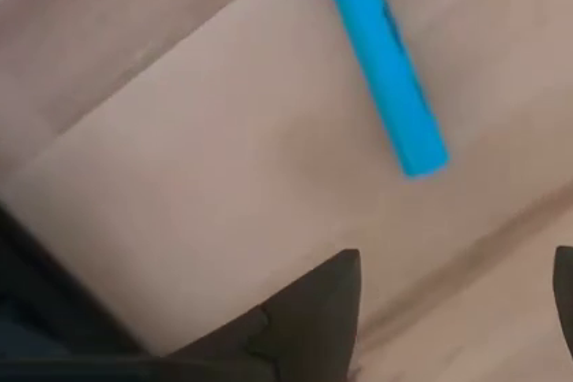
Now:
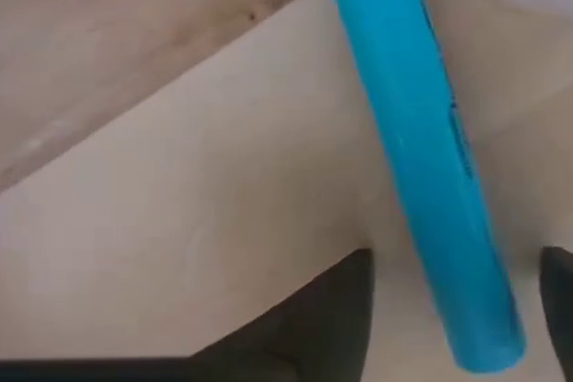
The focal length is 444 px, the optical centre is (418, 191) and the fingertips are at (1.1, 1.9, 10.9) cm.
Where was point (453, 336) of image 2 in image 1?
[399, 154]
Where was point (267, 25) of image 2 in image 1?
out of view
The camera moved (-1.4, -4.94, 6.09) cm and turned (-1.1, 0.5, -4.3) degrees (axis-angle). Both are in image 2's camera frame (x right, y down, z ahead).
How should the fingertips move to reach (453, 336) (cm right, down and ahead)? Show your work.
Same point in image 1: (399, 154)
Lens distortion: small
Corrected for the turn = (399, 154) rotated by (1.1, -0.5, 4.3) degrees = (398, 144)
Parallax in y = 144 - 336 = -192 px
Pixels from centre = 144 - 191 = -47 px
Depth = (focal length * move down - pixels from centre * move ahead) / parallax = (444 * (-4.94) - (-47) * 6.09) / (-192) = (-2193.36 - (-286.23)) / (-192) = -1907.13 / (-192) = 9.9 cm
Right of the camera = (x - centre x) * depth / focal length = (453 - 418) * 9.9 / 444 = 0.8 cm
Down from the camera = (y - centre y) * depth / focal length = (336 - 191) * 9.9 / 444 = 3.2 cm
From the fingertips = (right, down, depth) - fingertips = (0.8, 3.2, 9.9) - (1.1, 1.9, 10.9) = (-0.3, 1.3, -1.0) cm
Between the fingers? yes
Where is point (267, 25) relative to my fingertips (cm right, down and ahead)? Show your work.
Same point in image 1: out of view, so can't triangulate
Depth: about 9.4 cm
Right of the camera = (x - centre x) * depth / focal length = (267 - 418) * 9.4 / 444 = -3.2 cm
Down from the camera = (y - centre y) * depth / focal length = (25 - 191) * 9.4 / 444 = -3.5 cm
From the fingertips = (right, down, depth) - fingertips = (-3.2, -3.5, 9.4) - (1.1, 1.9, 10.9) = (-4.3, -5.4, -1.5) cm
Between the fingers? no
